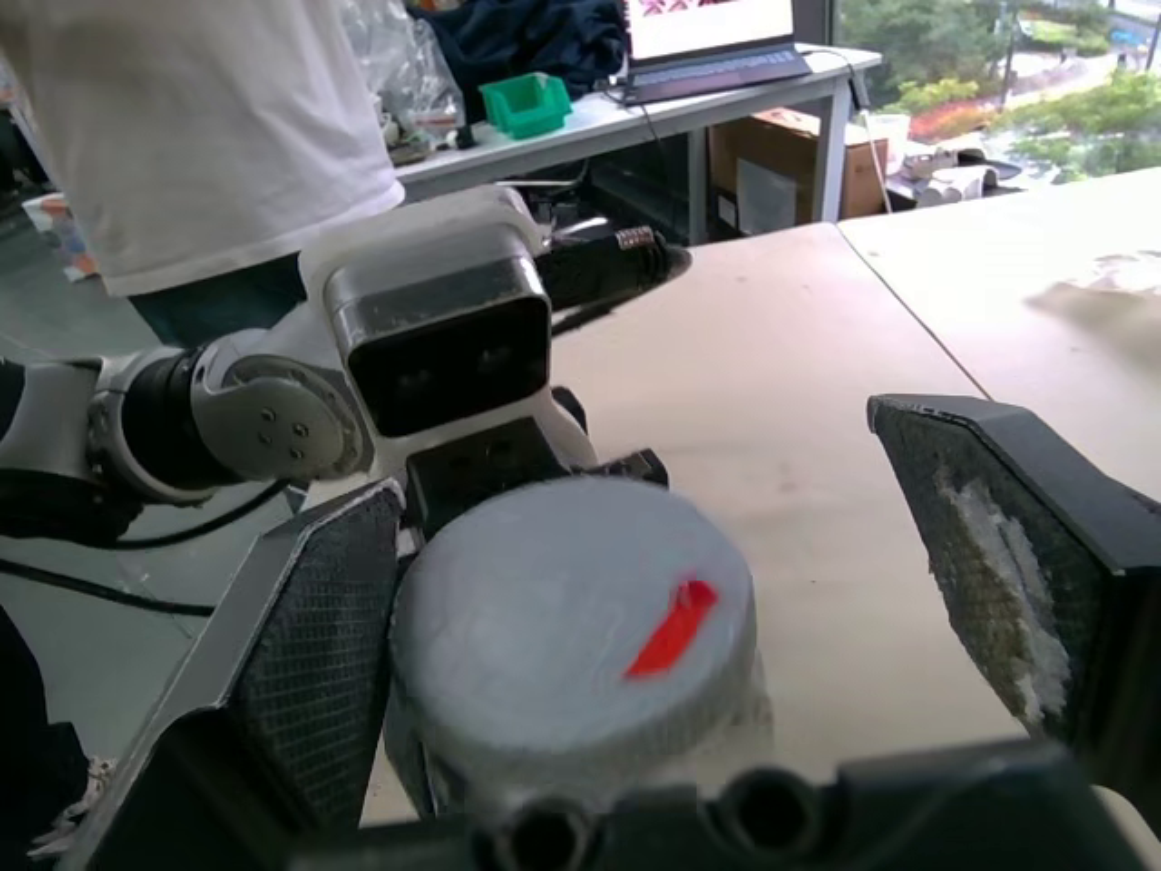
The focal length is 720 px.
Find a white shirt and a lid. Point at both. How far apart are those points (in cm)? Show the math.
White shirt: at (218, 109), depth ≈ 83.2 cm
Lid: at (572, 626), depth ≈ 8.5 cm
Difference across the image ≈ 57.7 cm
Depth difference = 83.2 - 8.5 = 74.7 cm
Total distance = √(difference across the image² + depth difference²) = √(57.7² + 74.7²) = 94.4 cm
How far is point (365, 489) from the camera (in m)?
0.10
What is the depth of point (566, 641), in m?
0.08
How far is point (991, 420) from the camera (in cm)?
7.7
